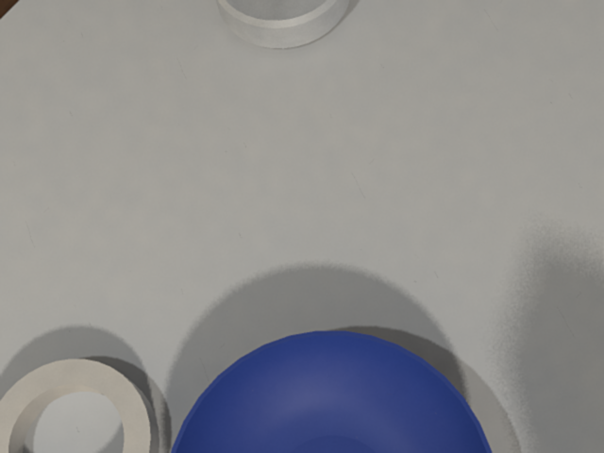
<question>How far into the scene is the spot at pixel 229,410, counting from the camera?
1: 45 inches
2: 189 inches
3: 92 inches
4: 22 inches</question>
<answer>4</answer>
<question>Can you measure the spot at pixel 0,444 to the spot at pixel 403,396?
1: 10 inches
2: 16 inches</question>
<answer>1</answer>
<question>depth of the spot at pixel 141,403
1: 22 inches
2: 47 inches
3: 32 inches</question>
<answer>1</answer>
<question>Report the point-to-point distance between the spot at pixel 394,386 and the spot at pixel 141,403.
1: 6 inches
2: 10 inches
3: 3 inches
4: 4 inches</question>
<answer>1</answer>
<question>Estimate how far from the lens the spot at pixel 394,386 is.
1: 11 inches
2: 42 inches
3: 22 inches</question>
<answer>3</answer>
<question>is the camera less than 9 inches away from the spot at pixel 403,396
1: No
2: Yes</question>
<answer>1</answer>
